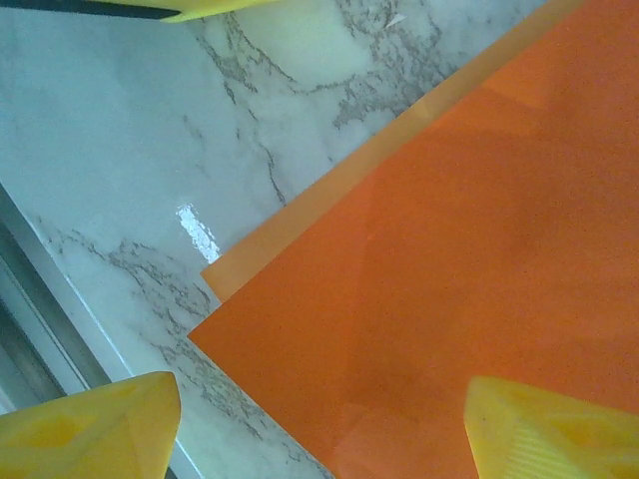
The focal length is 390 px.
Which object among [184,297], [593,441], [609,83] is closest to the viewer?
[593,441]

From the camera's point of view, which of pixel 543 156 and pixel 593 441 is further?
pixel 543 156

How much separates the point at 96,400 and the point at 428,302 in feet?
0.247

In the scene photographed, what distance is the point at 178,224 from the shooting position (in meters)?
0.110

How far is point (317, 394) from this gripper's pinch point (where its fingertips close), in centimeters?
0.9

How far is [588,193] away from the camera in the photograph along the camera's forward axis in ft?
0.301

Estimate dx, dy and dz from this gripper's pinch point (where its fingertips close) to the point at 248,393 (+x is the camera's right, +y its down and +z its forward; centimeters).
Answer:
(-1.9, 0.3, 0.9)

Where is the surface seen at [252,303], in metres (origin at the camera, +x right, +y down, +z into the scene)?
(-0.017, 0.016, 0.100)

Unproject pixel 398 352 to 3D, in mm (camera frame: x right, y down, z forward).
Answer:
(20, 28, 99)

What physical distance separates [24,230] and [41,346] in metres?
0.036

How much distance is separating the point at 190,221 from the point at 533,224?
0.291ft

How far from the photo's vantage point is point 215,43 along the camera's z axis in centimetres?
10.4

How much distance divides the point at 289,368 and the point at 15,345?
90 mm

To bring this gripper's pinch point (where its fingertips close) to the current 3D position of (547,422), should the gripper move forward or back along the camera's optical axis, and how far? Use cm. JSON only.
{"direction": "back", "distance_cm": 2.4}

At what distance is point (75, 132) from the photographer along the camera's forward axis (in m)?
0.111

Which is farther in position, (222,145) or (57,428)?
(222,145)

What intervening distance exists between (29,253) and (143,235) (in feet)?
0.128

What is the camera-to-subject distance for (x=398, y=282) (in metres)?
0.097

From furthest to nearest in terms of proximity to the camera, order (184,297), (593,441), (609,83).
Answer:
1. (184,297)
2. (609,83)
3. (593,441)

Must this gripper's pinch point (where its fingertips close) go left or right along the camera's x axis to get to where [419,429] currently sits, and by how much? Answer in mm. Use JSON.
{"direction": "right", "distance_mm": 25}

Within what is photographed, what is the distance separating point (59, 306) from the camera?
0.118 metres

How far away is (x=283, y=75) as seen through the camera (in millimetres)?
103

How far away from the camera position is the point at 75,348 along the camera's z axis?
11.8 centimetres

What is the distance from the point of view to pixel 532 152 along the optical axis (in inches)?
3.63

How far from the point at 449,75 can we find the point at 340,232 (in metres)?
0.048

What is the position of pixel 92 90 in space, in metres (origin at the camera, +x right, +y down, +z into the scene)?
(-0.064, -0.043, 0.109)

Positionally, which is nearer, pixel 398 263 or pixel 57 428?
pixel 57 428
